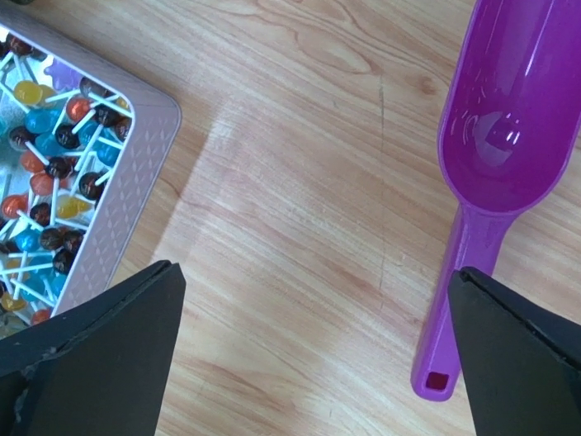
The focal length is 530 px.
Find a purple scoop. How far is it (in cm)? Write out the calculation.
Location: (541, 18)
Edge pixels: (438, 143), (558, 178)
Apparent span = √((558 − 438)² + (178 − 143)²) = 125 px
Physical span ≈ 5.6 cm
Distance = focal length × physical span ÷ apparent span = 530 × 5.6 ÷ 125 = 23.7 cm
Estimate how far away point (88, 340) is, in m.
0.091
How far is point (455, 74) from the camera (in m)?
0.234
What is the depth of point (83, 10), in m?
0.301
